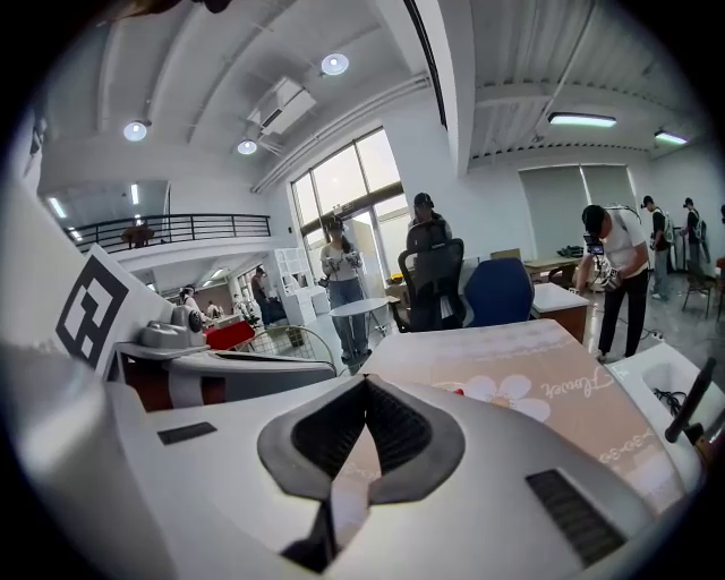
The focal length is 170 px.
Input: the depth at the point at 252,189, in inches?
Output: 182.4 in
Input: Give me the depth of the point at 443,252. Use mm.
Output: 1039 mm
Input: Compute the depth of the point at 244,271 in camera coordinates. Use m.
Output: 5.517 m
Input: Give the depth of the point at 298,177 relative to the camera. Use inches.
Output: 188.8 in
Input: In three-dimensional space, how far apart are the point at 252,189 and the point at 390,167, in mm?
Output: 4574 mm
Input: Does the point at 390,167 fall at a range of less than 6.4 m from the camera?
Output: Yes
